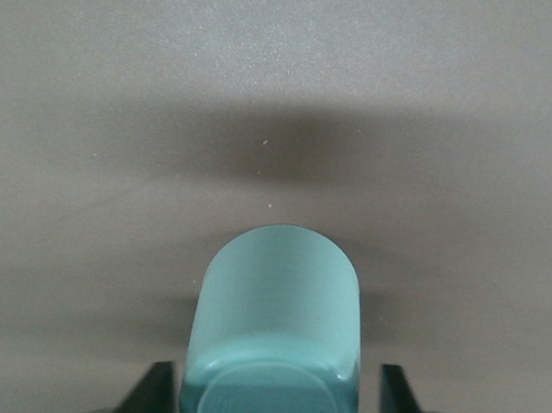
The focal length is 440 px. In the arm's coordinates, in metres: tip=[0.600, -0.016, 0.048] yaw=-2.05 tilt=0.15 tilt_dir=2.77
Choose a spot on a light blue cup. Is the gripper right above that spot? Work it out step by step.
Light blue cup: pixel (268, 396)
Where the gripper would land: (281, 382)
Gap right in the picture ≈ -0.002 m
Gap up in the picture ≈ 0.016 m (measured in the arm's xy plane; from this camera angle, the point appears below the landing spot)
Picture right, in the arm's axes = (cos(yaw), sin(yaw)) = (cos(-2.05), sin(-2.05)) = (-0.461, -0.887)
Picture up, in the arm's axes = (-sin(yaw), cos(yaw)) = (0.887, -0.461)
Move = gap right × picture right + gap up × picture up = -0.002 × (-0.461, -0.887) + 0.016 × (0.887, -0.461) = (0.015, -0.006) m
Goal = tip + move = (0.600, -0.016) + (0.015, -0.006) = (0.615, -0.022) m
Distance to move = √(0.015² + (-0.006)²) = 0.016 m
Lined up (within 0.02 m)? 0.016 < 0.02, so yes
